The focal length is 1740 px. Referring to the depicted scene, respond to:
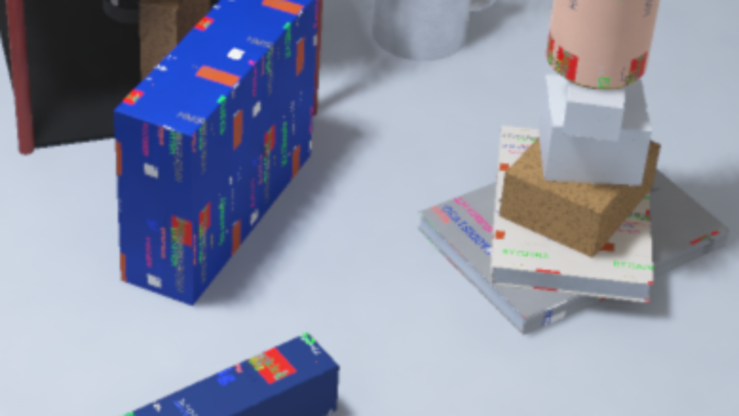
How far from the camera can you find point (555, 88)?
4.240 ft

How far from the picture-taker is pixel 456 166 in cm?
142.8

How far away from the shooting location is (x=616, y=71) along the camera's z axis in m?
1.226

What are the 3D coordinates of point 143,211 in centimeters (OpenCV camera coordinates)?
(-16.2, 0.3, 124.4)

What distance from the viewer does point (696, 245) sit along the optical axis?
1345 mm

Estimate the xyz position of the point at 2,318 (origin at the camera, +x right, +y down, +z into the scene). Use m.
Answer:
(-0.265, 0.080, 1.262)

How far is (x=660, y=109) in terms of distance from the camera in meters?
1.505

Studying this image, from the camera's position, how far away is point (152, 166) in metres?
1.212

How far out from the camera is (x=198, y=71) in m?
1.236

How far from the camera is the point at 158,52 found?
4.678 feet

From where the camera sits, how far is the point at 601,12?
119.5cm

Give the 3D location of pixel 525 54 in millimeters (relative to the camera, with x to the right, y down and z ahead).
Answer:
(140, -138, 1558)
